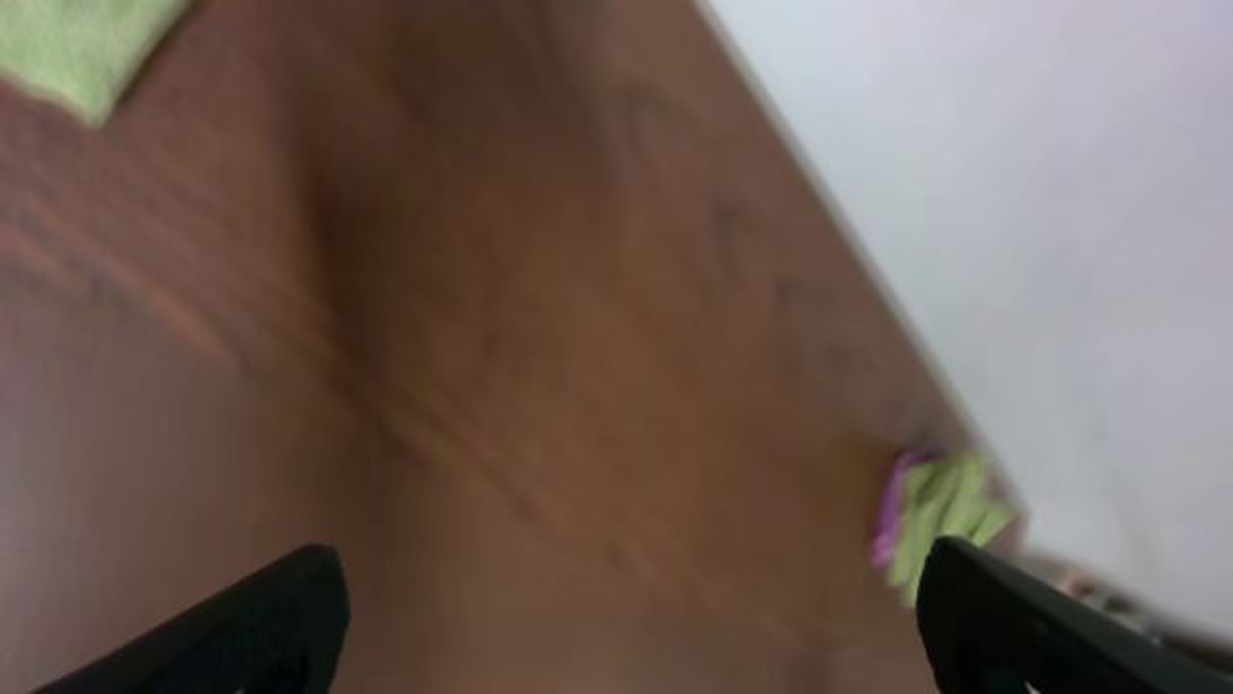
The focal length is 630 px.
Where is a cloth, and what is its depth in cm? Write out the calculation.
Location: (939, 494)
Edge pixels: (873, 560), (985, 465)
Size in pixels = √((985 - 873)² + (560 - 465)²) = 147 px
Physical size ≈ 15.3 cm
Distance from the camera = focal length × physical size / size in pixels = 630 × 15.3 / 147 = 65.6 cm
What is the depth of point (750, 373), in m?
0.501
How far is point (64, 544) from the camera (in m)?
0.233
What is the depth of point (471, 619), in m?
0.352
